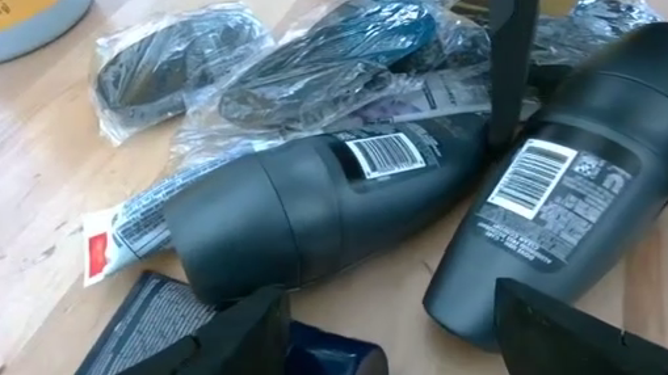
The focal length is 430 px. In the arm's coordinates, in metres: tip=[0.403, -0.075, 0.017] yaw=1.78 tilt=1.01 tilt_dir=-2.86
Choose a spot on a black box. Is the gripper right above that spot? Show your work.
Black box: pixel (143, 325)
Where the gripper would land: (393, 334)
Gap right in the image ≈ -0.080 m
Gap up in the image ≈ 0.005 m
Image right, in the arm's axes = (cos(yaw), sin(yaw)) = (cos(1.78), sin(1.78)) = (-0.208, 0.978)
Image up, in the arm's axes = (-sin(yaw), cos(yaw)) = (-0.978, -0.208)
Move = gap right · image right + gap up · image up = -0.080 · (-0.208, 0.978) + 0.005 · (-0.978, -0.208) = (0.012, -0.079) m
Target = tip + move = (0.403, -0.075) + (0.012, -0.079) = (0.415, -0.154) m
Distance to move = √(0.012² + (-0.079)²) = 0.080 m
Lined up (within 0.02 m)? 0.080 ≥ 0.02, so no
